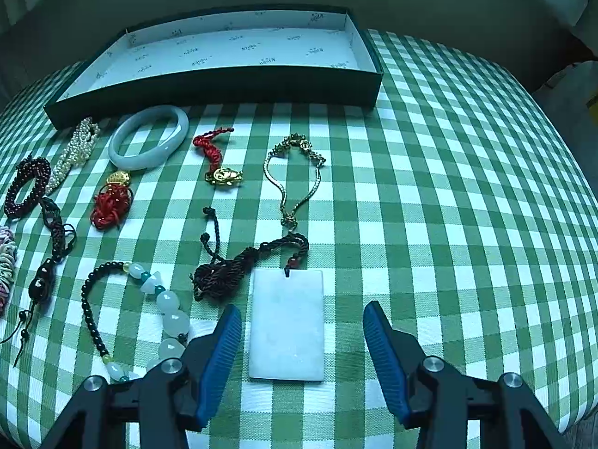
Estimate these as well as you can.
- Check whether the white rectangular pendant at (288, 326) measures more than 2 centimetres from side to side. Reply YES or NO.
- YES
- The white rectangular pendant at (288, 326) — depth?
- about 129 millimetres
